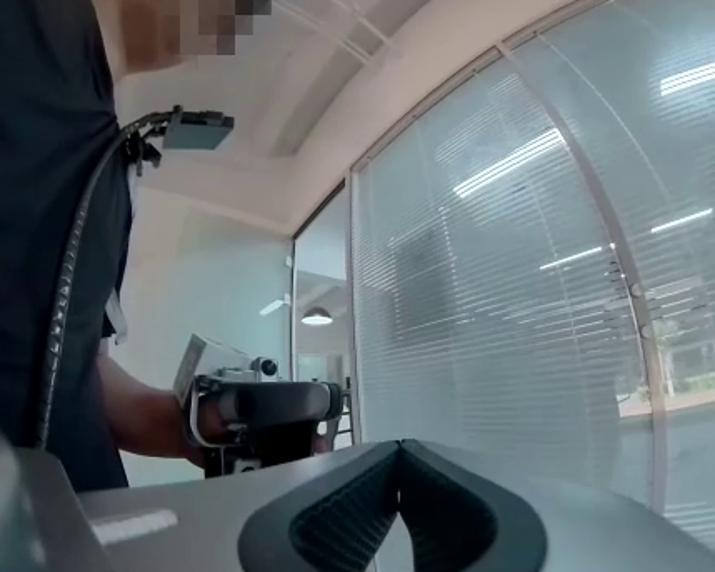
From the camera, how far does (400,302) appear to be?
3.706 ft

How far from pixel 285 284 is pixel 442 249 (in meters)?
1.783

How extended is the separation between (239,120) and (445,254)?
2.949m

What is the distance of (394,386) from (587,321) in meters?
0.804

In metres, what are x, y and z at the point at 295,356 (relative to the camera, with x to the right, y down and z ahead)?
(-0.566, 0.617, 2.216)

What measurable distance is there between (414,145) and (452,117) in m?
0.258

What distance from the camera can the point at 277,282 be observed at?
7.893ft

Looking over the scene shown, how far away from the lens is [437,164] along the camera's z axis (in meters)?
1.113

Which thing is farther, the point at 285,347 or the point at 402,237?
the point at 285,347

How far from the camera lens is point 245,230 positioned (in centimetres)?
244.6

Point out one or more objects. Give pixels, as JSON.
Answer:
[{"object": "blinds", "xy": [675, 286]}]

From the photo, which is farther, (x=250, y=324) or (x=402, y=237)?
(x=250, y=324)

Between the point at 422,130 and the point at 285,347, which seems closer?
the point at 422,130

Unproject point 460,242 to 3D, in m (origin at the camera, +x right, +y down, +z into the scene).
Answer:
(0.395, -0.176, 0.921)

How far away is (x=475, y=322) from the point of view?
797 millimetres

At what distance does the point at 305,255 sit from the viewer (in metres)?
2.458

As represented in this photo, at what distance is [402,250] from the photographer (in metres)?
1.189

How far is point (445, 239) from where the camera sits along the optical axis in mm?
985
